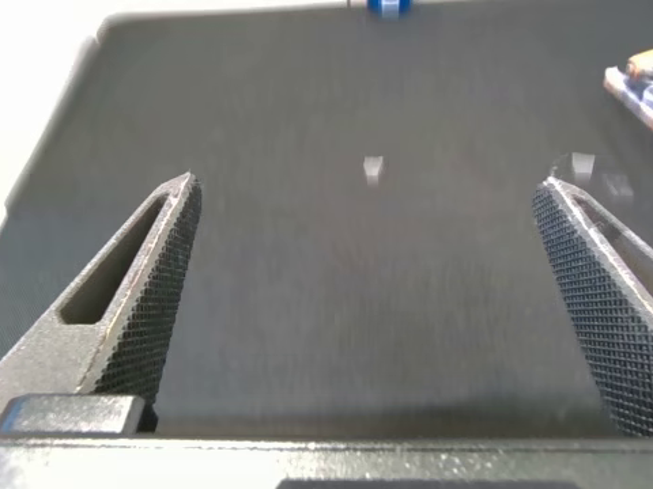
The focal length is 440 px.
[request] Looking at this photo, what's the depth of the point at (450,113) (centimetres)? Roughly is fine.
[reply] Roughly 49 centimetres from the viewpoint.
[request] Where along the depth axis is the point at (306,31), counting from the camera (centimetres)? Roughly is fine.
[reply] 62 centimetres.
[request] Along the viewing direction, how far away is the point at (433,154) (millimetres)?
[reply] Roughly 445 millimetres from the viewpoint.
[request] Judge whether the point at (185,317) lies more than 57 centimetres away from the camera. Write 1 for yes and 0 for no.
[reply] 0
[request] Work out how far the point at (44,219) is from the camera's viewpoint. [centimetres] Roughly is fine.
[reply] Close to 40 centimetres.
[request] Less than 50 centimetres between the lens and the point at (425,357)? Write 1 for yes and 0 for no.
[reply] 1
